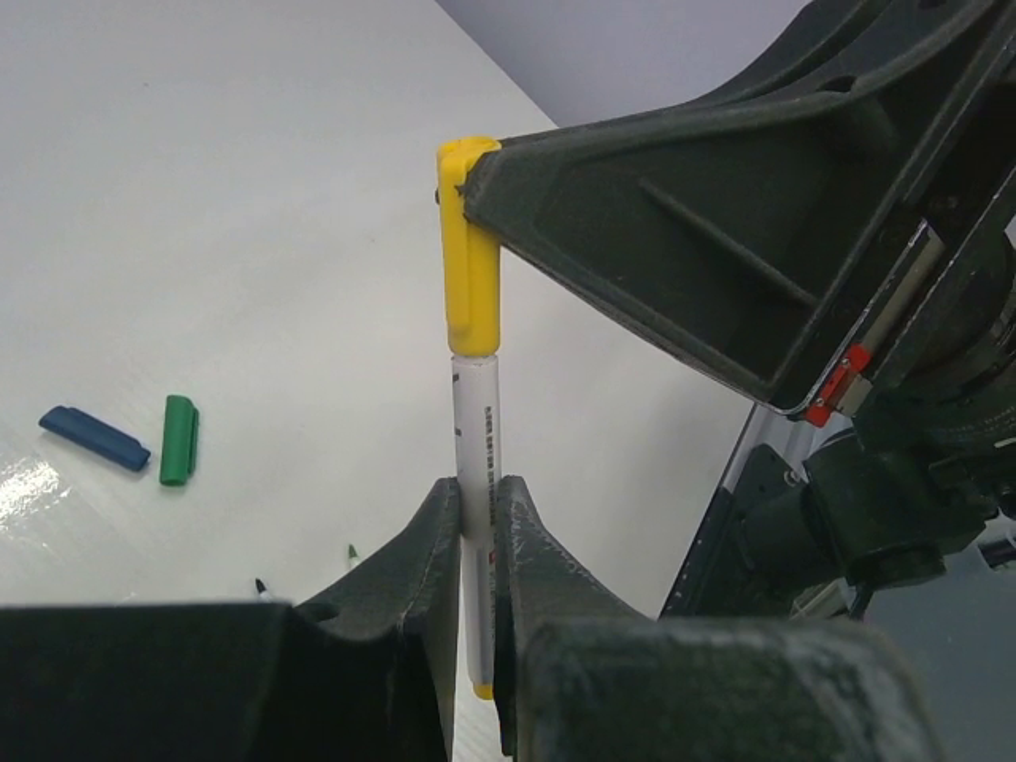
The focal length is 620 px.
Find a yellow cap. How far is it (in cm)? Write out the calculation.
Position in the image: (472, 256)
Endpoints: (441, 246), (498, 247)
Size in pixels = √((498 - 441)² + (247 - 246)²) = 57 px
True size ≈ 1.1 cm
Distance = focal length · true size / size in pixels = 620 · 1.1 / 57 = 12.0 cm
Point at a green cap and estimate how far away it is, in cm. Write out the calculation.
Position in the image: (177, 438)
Endpoints: (176, 487), (183, 395)
Size in pixels = √((183 - 176)² + (487 - 395)²) = 92 px
True size ≈ 4.3 cm
Distance = focal length · true size / size in pixels = 620 · 4.3 / 92 = 29.0 cm
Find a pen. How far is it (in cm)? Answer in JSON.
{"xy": [477, 429], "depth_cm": 12.9}
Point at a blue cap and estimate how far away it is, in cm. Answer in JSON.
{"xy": [92, 438], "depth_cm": 25.9}
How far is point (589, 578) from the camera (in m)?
0.09
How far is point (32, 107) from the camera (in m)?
0.33
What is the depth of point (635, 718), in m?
0.03
